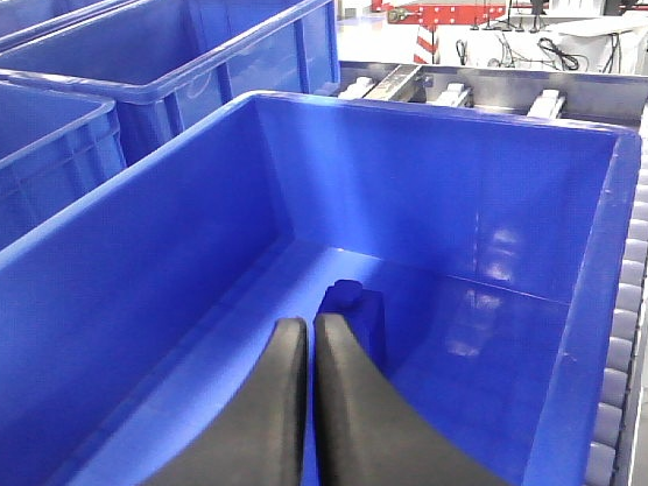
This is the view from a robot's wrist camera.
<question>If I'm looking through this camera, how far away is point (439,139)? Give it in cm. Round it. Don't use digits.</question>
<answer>forty-nine centimetres</answer>
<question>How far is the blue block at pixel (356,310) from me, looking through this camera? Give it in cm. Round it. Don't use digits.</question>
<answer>forty-three centimetres</answer>
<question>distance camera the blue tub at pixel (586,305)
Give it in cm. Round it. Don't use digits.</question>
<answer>twenty-nine centimetres</answer>
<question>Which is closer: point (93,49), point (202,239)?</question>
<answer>point (202,239)</answer>
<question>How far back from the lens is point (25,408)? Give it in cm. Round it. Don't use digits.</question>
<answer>forty centimetres</answer>
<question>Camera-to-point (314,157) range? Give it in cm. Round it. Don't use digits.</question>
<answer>fifty-six centimetres</answer>
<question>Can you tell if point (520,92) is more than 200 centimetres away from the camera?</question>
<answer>no</answer>
